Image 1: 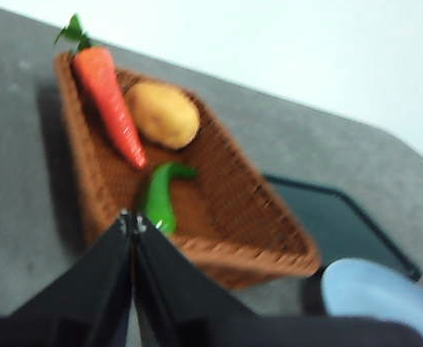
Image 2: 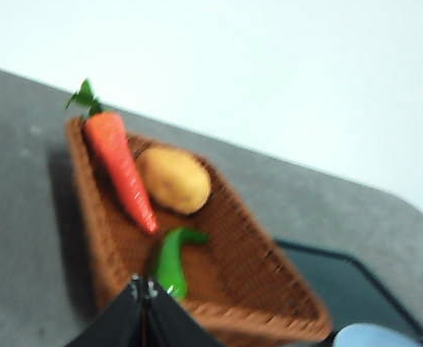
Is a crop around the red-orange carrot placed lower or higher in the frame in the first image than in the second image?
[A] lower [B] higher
B

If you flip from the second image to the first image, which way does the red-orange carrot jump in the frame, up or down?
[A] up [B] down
A

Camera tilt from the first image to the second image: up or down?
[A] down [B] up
B

